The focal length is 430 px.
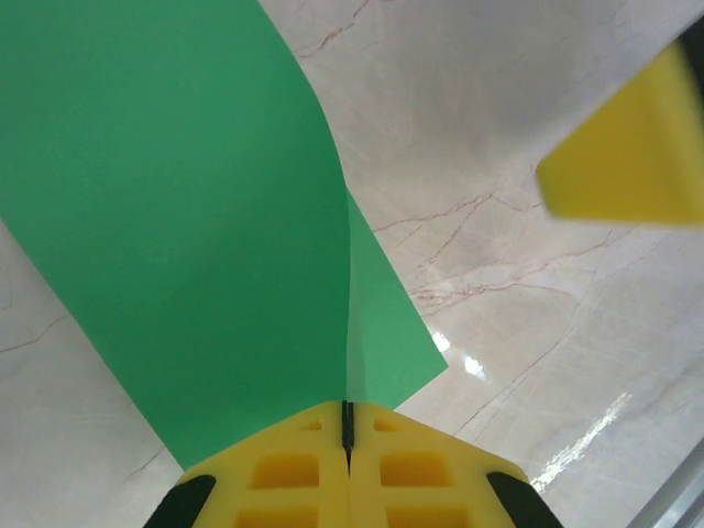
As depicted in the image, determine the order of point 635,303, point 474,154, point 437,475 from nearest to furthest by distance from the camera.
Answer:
1. point 437,475
2. point 474,154
3. point 635,303

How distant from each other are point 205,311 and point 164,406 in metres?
0.032

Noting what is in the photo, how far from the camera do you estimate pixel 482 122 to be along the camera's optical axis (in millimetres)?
171

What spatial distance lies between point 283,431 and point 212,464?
0.045ft

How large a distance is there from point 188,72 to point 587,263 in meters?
0.175

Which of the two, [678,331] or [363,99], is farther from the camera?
[678,331]

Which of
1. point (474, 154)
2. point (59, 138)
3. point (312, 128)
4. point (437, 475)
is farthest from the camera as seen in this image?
point (474, 154)

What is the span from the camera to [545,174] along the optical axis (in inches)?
4.10

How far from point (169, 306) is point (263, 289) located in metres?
0.029

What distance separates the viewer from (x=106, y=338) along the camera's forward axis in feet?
0.423

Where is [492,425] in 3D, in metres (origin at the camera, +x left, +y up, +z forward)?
(-0.058, -0.064, 0.171)

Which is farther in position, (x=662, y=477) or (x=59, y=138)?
(x=662, y=477)

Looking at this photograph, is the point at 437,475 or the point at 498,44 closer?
the point at 437,475

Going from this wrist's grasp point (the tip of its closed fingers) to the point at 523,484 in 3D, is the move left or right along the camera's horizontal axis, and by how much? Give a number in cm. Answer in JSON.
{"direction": "right", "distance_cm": 2.4}

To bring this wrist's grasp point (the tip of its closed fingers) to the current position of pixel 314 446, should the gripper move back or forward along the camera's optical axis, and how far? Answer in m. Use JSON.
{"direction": "back", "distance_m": 0.021}

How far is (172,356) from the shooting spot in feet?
0.442

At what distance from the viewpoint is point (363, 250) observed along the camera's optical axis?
15.5 cm

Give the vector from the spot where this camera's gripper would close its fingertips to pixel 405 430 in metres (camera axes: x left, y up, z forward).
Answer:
(-0.010, 0.006, -0.017)

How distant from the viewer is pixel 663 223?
0.083m

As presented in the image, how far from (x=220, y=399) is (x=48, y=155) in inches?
3.53

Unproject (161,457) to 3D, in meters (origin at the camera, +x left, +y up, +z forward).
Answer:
(0.058, -0.060, 0.133)

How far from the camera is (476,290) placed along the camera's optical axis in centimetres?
17.0

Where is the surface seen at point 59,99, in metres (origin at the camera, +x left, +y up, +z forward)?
(0.084, 0.049, 0.126)

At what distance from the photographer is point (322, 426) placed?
80 millimetres

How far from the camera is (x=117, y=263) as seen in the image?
0.130 m

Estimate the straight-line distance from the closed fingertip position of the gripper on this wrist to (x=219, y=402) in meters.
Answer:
0.063

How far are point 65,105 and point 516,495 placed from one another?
5.84 inches
